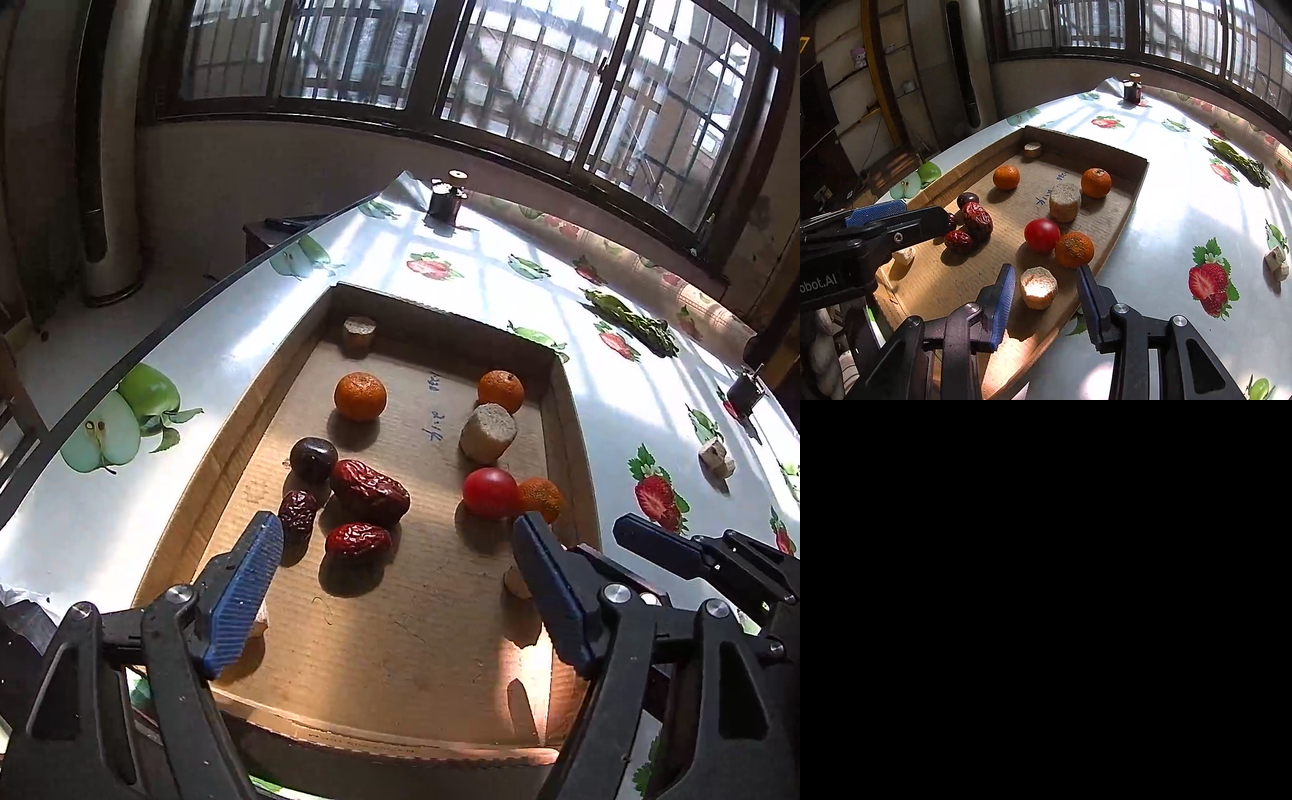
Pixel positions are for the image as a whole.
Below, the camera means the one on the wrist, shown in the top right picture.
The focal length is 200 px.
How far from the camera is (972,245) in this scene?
0.185 m

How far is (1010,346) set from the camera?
0.120 meters

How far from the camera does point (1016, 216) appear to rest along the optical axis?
0.216 meters

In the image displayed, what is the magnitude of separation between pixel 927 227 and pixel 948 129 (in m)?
2.055

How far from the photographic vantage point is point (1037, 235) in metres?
0.168

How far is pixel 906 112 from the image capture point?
140.4 cm

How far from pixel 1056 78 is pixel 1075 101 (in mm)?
1102

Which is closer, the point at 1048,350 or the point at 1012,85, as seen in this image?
the point at 1048,350

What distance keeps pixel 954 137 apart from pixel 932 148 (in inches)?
10.64

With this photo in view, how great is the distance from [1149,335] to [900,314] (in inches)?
7.80

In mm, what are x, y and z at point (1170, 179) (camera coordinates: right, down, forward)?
(183, -34, 256)

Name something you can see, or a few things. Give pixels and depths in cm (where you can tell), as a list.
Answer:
- white fruit-print tablecloth [1179, 220]: 20.0 cm
- dark jar [1131, 90]: 52.0 cm
- red tomato [1041, 235]: 16.7 cm
- shallow cardboard tray [1138, 183]

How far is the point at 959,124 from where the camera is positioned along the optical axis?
1.828 m

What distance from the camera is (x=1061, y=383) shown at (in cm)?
9.9

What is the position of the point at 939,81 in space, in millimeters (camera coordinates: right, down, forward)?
(-969, -1119, 1443)

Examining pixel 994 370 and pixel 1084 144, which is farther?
pixel 1084 144

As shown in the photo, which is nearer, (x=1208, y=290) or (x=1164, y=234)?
(x=1208, y=290)

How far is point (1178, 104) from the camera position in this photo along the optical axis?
19.63 inches
